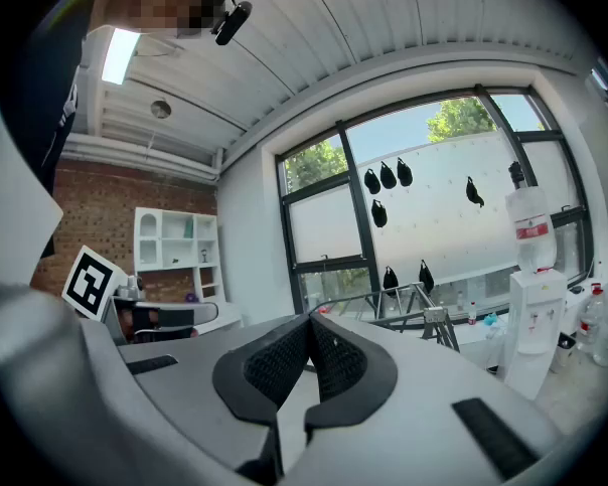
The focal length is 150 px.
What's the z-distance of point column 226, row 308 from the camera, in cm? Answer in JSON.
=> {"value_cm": 159.1}
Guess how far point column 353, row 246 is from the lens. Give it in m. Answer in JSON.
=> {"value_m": 1.425}
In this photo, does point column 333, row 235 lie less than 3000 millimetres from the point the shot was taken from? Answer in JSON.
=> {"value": true}
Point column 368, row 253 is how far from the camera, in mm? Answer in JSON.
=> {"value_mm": 1268}
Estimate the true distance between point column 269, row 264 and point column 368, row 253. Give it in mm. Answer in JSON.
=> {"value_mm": 1001}
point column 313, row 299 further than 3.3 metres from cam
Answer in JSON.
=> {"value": false}
